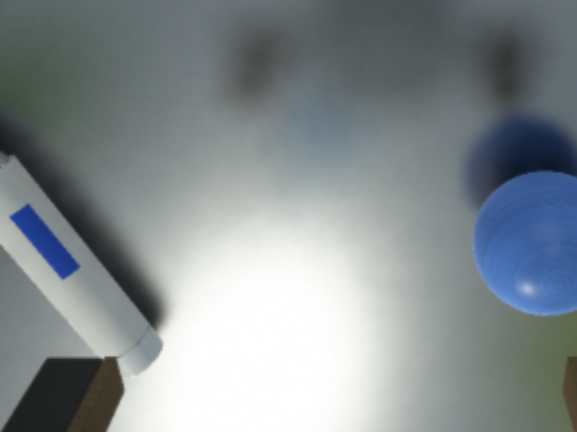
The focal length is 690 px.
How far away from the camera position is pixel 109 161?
21.6 centimetres

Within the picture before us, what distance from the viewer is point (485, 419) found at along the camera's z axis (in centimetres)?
24.9

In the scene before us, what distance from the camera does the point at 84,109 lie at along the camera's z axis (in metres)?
0.208

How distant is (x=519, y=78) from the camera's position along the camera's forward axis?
183 mm

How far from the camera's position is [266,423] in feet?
0.871

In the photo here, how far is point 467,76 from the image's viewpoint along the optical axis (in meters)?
0.185

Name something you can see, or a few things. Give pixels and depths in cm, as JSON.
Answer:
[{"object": "ball", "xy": [546, 243], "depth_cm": 16.6}, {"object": "marker", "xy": [45, 246], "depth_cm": 21.5}]

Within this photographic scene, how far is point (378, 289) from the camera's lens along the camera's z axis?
0.742 ft
